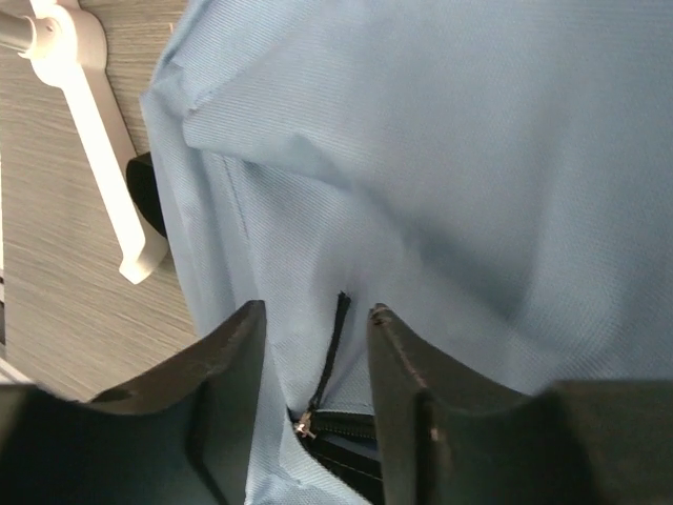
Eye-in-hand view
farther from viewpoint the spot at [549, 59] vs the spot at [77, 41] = spot at [77, 41]
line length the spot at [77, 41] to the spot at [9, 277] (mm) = 272
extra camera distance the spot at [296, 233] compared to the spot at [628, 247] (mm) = 69
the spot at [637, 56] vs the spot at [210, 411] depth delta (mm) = 31
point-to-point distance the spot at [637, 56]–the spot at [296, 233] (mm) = 121
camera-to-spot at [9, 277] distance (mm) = 456
